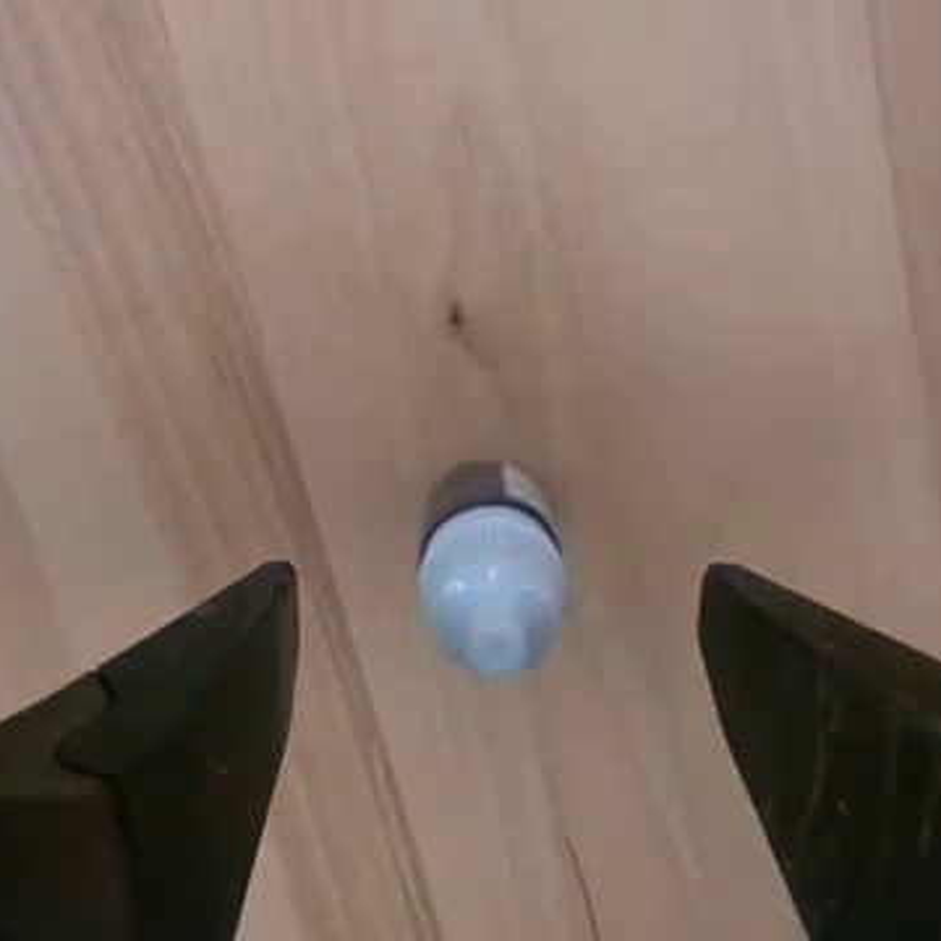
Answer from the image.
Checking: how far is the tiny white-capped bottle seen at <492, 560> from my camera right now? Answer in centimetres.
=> 9.9 cm
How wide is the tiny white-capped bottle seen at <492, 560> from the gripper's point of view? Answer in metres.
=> 0.017 m
